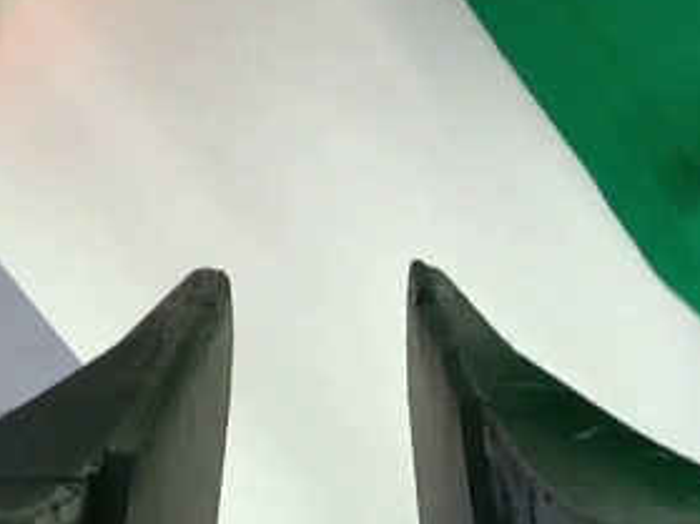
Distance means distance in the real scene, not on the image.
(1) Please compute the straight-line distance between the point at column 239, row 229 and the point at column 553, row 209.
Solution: 99 mm
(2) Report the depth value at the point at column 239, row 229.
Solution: 277 mm
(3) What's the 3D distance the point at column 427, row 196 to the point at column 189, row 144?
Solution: 74 mm
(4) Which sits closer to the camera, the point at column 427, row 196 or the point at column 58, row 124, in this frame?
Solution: the point at column 427, row 196
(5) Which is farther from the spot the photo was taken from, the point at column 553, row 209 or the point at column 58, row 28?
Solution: the point at column 58, row 28
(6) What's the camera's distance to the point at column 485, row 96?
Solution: 205 mm
